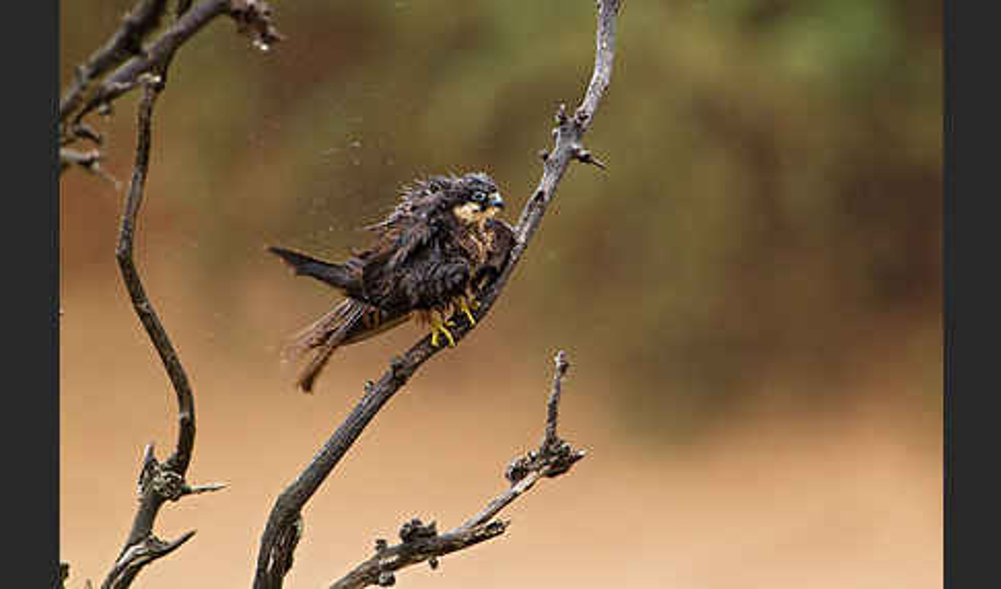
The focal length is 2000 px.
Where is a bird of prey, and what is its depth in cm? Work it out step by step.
Position in the image: (410, 268)
Edges: (287, 353), (503, 200)
Apparent size = sqrt((503 - 287)^2 + (353 - 200)^2) = 265 px
Actual size ≈ 30.0 cm
Distance = focal length * actual size / apparent size = 2000 * 30.0 / 265 = 226.4 cm
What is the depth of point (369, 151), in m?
2.303
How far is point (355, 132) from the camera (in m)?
2.306
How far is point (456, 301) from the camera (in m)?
2.280
